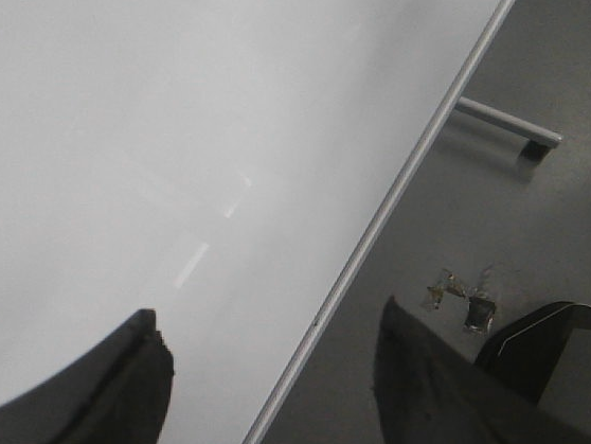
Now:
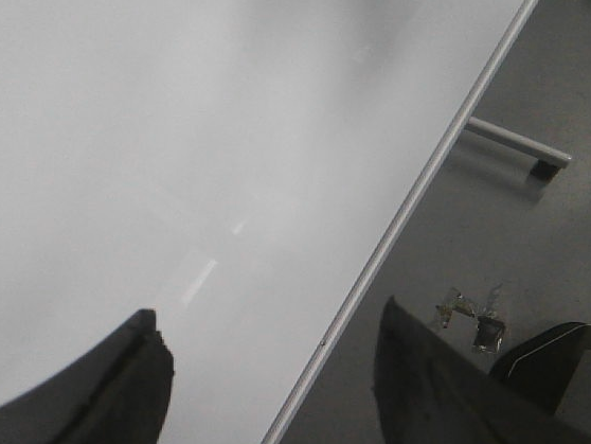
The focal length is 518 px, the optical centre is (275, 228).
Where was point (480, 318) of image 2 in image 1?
[471, 298]
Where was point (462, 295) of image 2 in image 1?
[453, 276]
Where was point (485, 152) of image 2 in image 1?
[477, 133]
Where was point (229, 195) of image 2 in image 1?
[218, 178]
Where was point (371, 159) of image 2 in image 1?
[361, 141]
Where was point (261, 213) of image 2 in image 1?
[251, 196]
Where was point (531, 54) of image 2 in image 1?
[523, 34]
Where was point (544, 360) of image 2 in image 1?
[534, 339]
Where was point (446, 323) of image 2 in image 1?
[437, 304]
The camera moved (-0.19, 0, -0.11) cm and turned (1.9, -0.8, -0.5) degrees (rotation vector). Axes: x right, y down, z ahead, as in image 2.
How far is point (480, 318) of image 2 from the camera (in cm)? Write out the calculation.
Match in image 1: (471, 298)
Lens distortion: small
Without the rotation = (471, 298) rotated by (-1.9, 0.8, 0.5) degrees = (480, 318)
Parallax in x = 480 - 480 = 0 px, too small to triangulate
Depth by eye ~ 102.2 cm
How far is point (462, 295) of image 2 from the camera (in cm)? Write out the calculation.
Match in image 1: (453, 276)
Lens distortion: small
Without the rotation = (453, 276) rotated by (-1.9, 0.8, 0.5) degrees = (461, 295)
Parallax in x = 461 - 462 = -1 px, too small to triangulate
Depth by eye ~ 104.2 cm
